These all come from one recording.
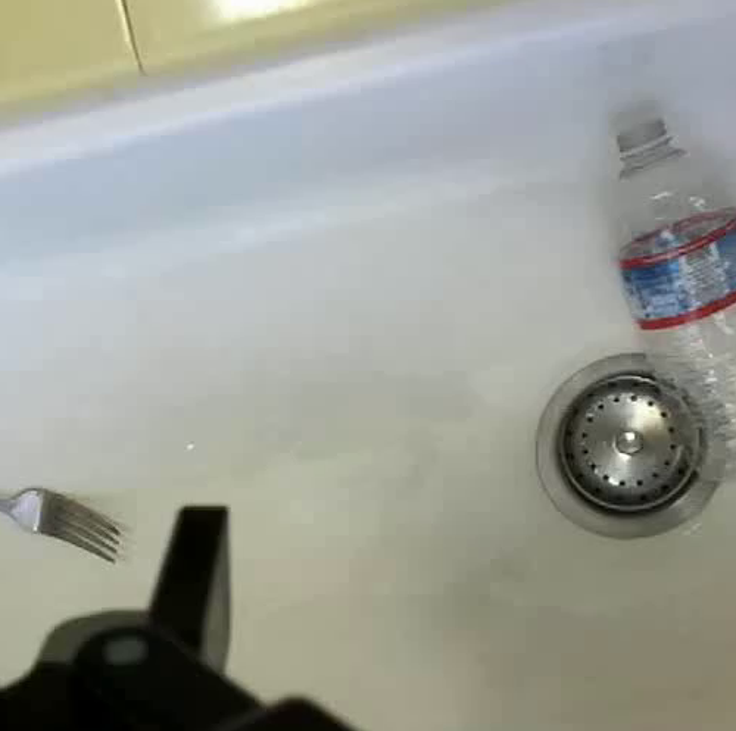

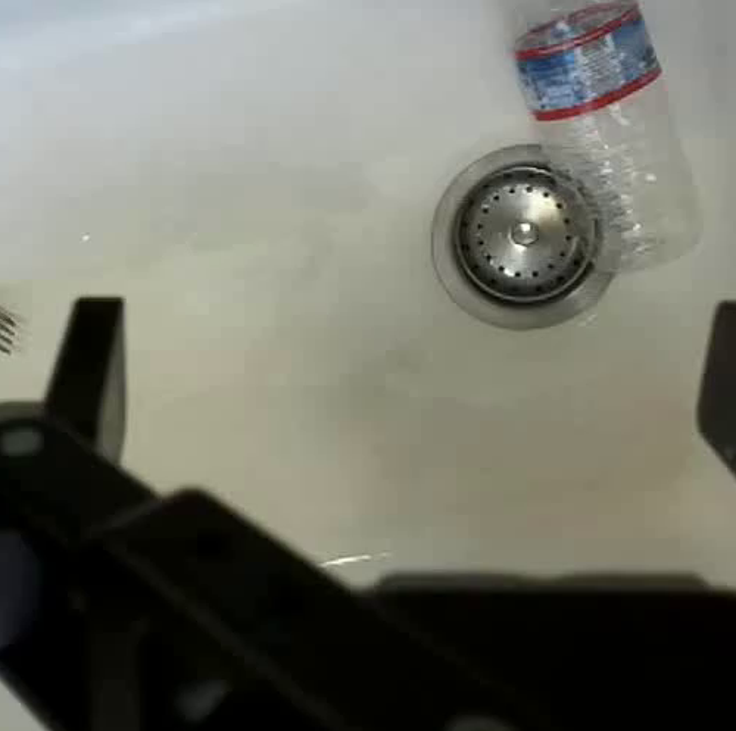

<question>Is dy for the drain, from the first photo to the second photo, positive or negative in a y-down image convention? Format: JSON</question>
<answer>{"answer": "negative"}</answer>
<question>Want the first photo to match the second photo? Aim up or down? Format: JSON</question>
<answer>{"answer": "down"}</answer>
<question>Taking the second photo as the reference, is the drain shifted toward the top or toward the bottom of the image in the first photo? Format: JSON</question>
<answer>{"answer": "toward the bottom"}</answer>
